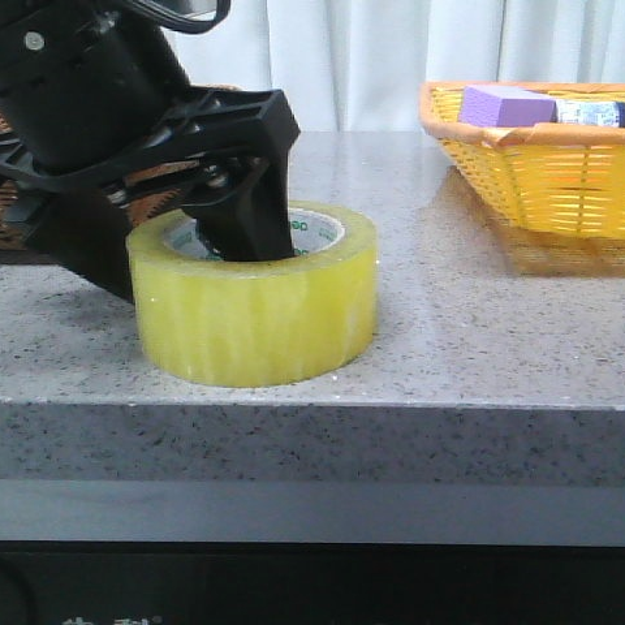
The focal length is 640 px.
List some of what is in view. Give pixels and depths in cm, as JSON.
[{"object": "yellow tape roll", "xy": [202, 317], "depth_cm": 24.8}, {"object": "dark labelled bottle", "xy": [587, 112], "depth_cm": 63.7}, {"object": "yellow woven basket", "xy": [546, 182], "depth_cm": 34.2}, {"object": "white curtain", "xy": [347, 65], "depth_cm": 83.6}, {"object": "purple foam block", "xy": [481, 106], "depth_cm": 58.1}]
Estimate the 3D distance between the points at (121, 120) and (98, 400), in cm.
10.8
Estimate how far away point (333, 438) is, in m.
0.26
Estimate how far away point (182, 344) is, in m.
0.26
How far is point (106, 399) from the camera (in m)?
0.25
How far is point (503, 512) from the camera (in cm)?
29.6
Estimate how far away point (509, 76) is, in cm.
80.6
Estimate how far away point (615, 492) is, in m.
0.29
